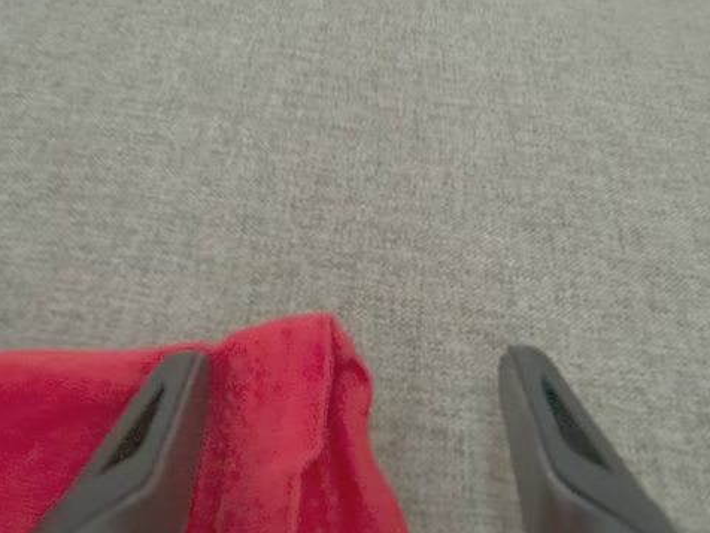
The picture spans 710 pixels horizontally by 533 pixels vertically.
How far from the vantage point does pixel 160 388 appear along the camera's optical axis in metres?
0.100

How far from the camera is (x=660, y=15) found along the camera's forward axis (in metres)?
0.201

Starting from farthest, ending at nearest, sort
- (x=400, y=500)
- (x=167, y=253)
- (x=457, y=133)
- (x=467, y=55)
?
(x=467, y=55) → (x=457, y=133) → (x=167, y=253) → (x=400, y=500)

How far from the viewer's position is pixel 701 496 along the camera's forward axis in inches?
4.18

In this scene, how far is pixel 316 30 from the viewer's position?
17.3 centimetres

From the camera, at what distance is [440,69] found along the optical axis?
0.169 meters

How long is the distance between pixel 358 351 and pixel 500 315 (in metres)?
0.026

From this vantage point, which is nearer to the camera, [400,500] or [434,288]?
[400,500]

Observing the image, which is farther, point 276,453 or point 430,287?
point 430,287

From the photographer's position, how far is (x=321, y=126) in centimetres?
15.0

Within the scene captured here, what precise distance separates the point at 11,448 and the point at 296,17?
4.61 inches

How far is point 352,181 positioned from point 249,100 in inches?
1.18

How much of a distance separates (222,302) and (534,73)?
96mm

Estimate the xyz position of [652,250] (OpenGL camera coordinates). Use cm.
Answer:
(5.7, 0.3, -13.8)

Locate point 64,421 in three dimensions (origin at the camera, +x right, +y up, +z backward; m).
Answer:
(-0.041, -0.022, -0.104)

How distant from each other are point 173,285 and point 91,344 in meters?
0.016

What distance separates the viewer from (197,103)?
0.151 meters

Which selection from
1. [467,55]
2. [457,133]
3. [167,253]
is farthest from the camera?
[467,55]

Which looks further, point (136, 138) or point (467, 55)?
point (467, 55)

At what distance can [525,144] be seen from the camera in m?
0.155

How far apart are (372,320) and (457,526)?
0.036m

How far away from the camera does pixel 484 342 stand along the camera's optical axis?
4.72 inches

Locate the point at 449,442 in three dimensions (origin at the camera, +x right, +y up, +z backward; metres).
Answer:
(0.014, -0.026, -0.107)
